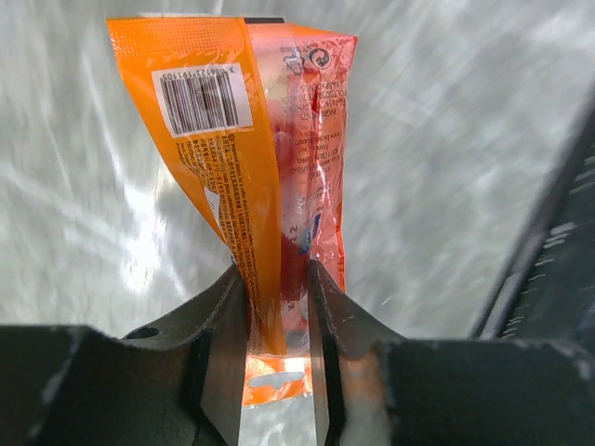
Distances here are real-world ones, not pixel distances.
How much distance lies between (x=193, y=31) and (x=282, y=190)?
0.175 ft

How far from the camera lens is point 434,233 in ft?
0.848

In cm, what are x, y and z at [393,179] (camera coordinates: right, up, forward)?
(6.5, 3.1, 24.4)

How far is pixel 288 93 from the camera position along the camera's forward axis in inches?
4.40

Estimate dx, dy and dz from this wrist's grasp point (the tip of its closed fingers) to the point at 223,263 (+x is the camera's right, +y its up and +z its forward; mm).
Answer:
(-41, -7, 86)

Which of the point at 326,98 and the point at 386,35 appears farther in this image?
the point at 386,35

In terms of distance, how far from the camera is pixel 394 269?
259mm

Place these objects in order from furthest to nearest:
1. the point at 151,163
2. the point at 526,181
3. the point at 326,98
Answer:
1. the point at 526,181
2. the point at 151,163
3. the point at 326,98

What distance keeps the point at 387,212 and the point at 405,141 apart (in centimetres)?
4.8

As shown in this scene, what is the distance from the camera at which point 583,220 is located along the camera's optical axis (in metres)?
0.276

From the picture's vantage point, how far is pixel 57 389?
32 mm

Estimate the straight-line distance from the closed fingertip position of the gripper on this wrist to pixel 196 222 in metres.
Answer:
0.097

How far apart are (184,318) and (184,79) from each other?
0.211ft

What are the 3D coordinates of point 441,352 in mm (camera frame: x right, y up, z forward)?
(13, -11, 33)

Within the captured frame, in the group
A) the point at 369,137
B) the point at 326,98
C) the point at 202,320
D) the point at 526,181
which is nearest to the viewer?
the point at 202,320

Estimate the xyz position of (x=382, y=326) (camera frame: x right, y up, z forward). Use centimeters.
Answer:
(2.0, -2.3, 8.2)

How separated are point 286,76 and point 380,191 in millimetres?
148

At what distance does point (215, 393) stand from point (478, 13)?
26.5 centimetres

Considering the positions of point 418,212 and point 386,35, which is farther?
point 418,212

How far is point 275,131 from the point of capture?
0.113 m

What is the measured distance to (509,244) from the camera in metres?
0.273

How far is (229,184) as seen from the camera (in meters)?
0.111

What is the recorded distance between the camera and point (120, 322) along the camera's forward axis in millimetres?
232

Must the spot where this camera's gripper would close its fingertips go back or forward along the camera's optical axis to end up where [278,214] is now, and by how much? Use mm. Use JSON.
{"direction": "back", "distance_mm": 30}

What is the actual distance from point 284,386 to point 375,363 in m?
0.154

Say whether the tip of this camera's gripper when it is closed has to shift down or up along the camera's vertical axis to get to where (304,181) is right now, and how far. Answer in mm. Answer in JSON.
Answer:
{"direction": "up", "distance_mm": 33}

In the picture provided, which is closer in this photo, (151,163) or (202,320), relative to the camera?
(202,320)
